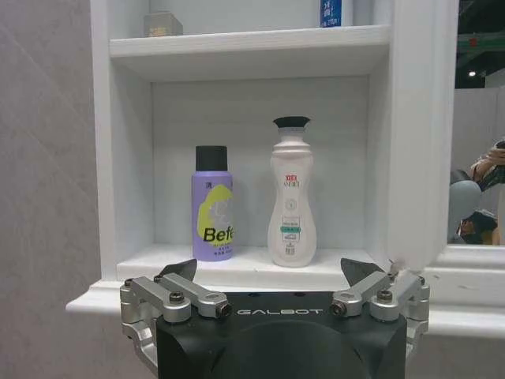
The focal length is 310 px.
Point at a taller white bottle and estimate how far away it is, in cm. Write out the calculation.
Location: (292, 201)
Edge pixels: (292, 116), (292, 267)
Apparent span = 267 − 116 = 151 px
True span ≈ 14.6 cm
Distance from the camera = focal length × true span / apparent span = 310 × 14.6 / 151 = 30.0 cm
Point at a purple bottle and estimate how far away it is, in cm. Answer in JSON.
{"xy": [212, 209], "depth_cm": 32.3}
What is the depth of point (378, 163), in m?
0.308
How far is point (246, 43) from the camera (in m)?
0.286
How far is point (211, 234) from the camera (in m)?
0.323
